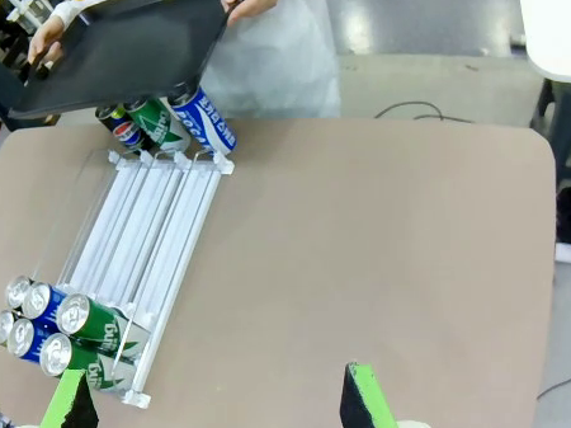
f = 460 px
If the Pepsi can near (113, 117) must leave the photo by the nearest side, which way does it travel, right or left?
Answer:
Left.
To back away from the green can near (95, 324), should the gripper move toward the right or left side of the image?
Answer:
Right.
